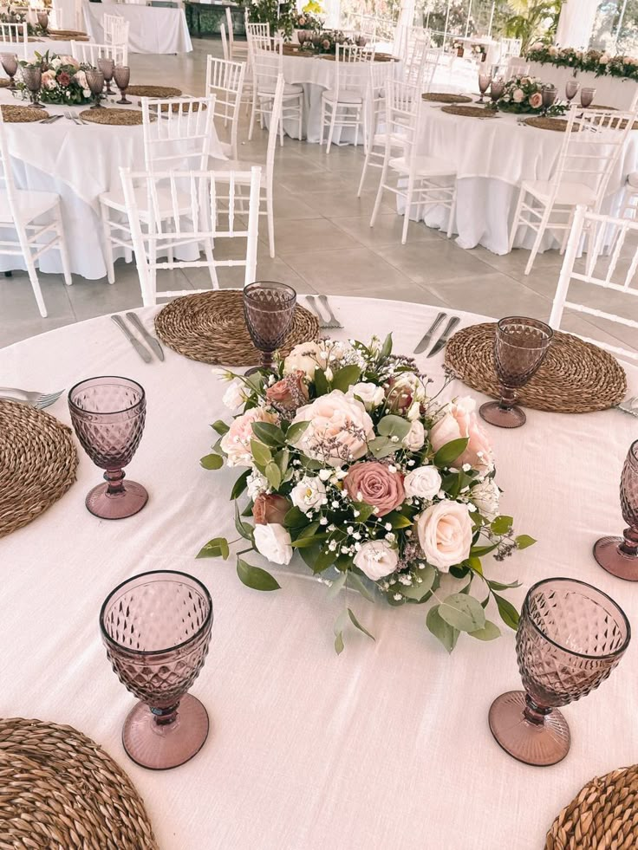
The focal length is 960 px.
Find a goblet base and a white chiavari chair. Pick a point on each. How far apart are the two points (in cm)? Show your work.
Goblet base: at (166, 736), depth ≈ 92.1 cm
White chiavari chair: at (160, 156), depth ≈ 310.8 cm
Difference in the image plane ≈ 122.5 cm
Depth difference = 310.8 - 92.1 = 218.7 cm
Total distance = √(difference in the image plane² + depth difference²) = √(122.5² + 218.7²) = 250.7 cm
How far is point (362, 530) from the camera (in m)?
1.016
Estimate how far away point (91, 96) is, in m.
3.391
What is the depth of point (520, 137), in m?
3.699
